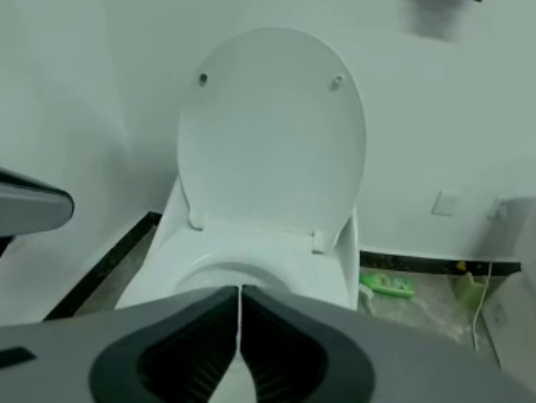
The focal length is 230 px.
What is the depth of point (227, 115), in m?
0.443
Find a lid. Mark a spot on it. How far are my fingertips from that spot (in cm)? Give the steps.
Where the fingertips would meet: at (231, 281), depth ≈ 10.7 cm
Lid: at (271, 123), depth ≈ 42.4 cm
Ahead = object depth - fingertip depth = 42.4 - 10.7 = 31.7 cm
Right of the fingertips ≈ 5.5 cm
Down from the fingertips ≈ -14.6 cm
Distance = sqrt(ahead^2 + right^2 + down^2) = sqrt(31.7^2 + 5.5^2 + (-14.6)^2) = 35.3 cm
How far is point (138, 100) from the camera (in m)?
0.861
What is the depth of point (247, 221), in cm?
48.4
